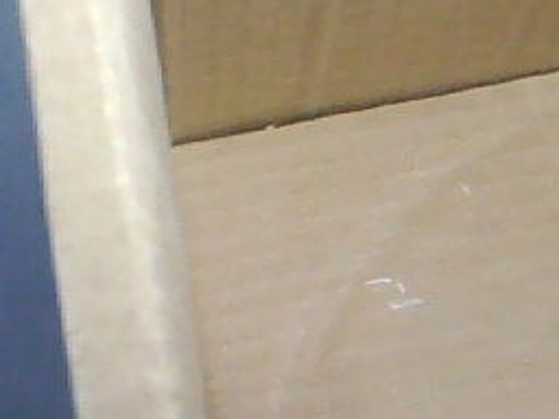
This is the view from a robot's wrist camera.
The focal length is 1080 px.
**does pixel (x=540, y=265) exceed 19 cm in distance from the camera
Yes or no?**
yes

